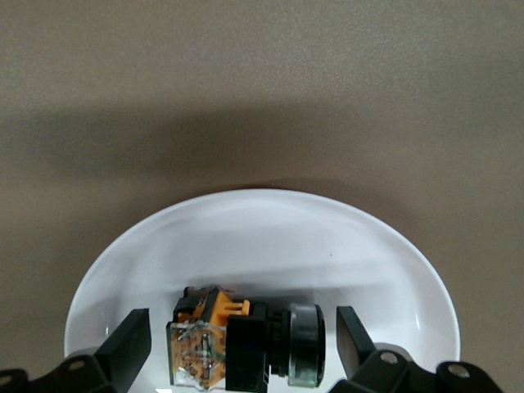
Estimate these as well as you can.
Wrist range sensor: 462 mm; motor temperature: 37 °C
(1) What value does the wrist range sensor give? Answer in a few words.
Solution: 462 mm
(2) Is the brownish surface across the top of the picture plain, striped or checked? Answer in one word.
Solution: Plain
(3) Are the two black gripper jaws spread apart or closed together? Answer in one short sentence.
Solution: The gripper jaws are spread apart.
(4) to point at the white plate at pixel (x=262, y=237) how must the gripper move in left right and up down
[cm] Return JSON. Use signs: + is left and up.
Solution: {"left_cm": -1.0, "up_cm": 4.3}
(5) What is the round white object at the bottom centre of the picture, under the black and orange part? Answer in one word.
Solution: Plate
